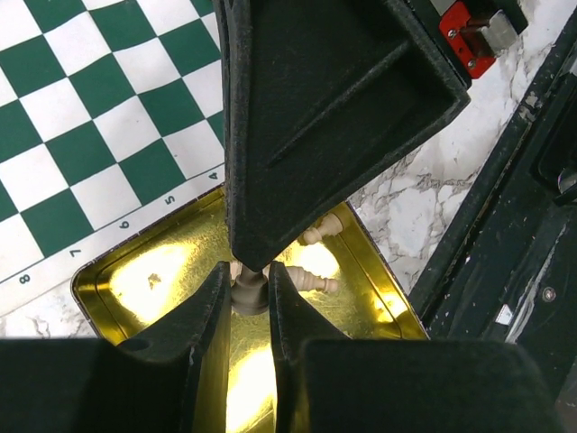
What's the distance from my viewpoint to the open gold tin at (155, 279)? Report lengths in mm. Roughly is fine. 269mm
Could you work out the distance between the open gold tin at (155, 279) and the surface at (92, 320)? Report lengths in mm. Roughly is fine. 61mm
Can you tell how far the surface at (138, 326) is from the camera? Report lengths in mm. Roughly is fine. 263mm
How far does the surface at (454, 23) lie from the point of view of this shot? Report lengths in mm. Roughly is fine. 98mm
